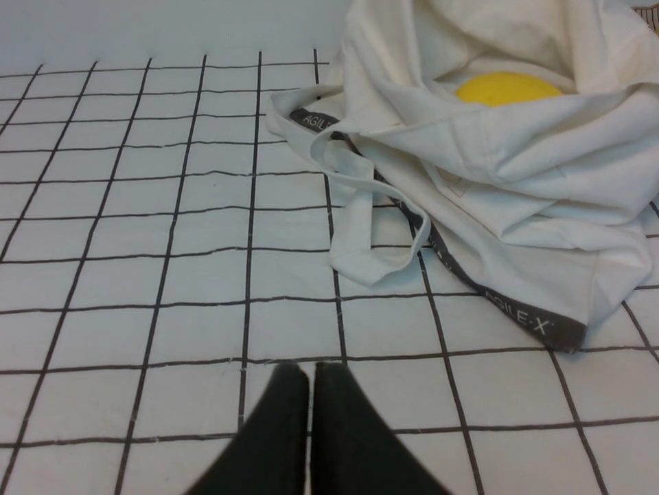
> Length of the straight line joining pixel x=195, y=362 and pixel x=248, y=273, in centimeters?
6.5 centimeters
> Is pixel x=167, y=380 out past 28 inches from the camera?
no
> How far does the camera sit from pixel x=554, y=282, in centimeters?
31.5 centimeters
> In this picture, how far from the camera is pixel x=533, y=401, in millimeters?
281 millimeters
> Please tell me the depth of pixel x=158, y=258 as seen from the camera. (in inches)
13.7 inches
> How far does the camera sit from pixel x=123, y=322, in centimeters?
31.3 centimeters
